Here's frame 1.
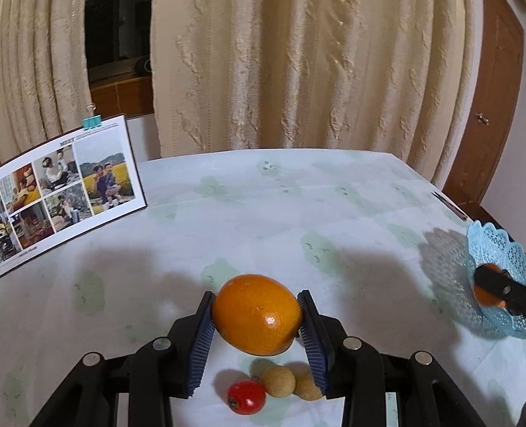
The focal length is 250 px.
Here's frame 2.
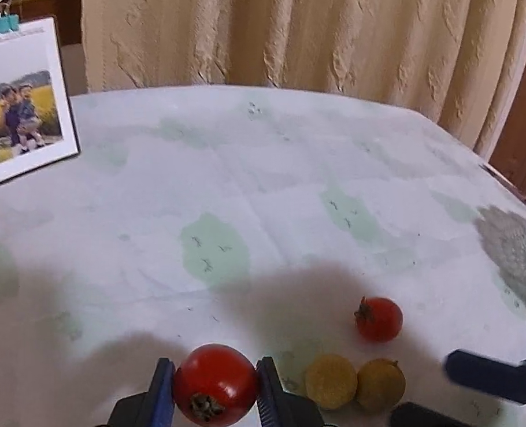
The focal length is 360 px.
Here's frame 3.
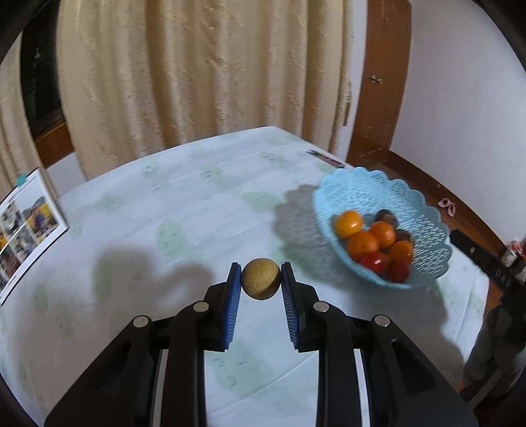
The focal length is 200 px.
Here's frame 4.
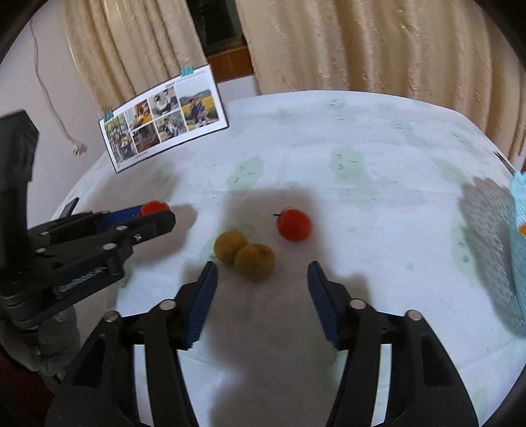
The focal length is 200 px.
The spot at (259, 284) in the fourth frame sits 144 mm from the camera.
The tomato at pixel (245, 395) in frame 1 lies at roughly 134 mm from the camera.
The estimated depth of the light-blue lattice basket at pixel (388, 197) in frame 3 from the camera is 295 mm.
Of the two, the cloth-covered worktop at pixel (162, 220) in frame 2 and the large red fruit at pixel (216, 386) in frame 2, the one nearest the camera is the large red fruit.
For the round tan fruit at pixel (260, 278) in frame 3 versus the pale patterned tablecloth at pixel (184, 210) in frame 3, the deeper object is the pale patterned tablecloth.
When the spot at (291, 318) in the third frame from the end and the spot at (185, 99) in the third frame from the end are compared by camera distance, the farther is the spot at (185, 99) in the third frame from the end.
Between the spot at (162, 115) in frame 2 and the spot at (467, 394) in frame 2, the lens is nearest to the spot at (467, 394) in frame 2.
